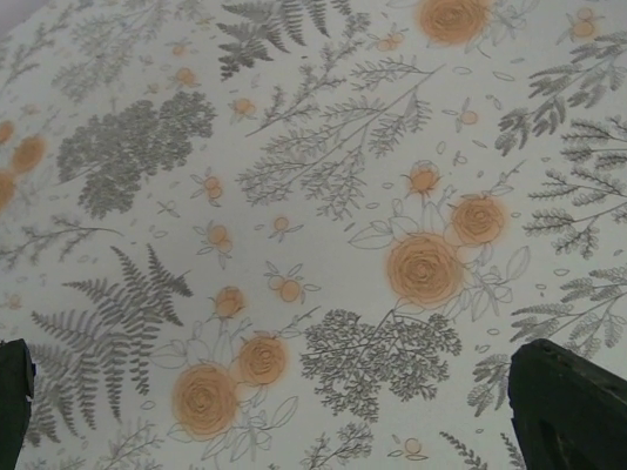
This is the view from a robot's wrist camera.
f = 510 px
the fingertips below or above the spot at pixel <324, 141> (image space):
below
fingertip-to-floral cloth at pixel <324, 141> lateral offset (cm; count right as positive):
+3.7
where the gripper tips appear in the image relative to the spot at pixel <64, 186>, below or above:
below
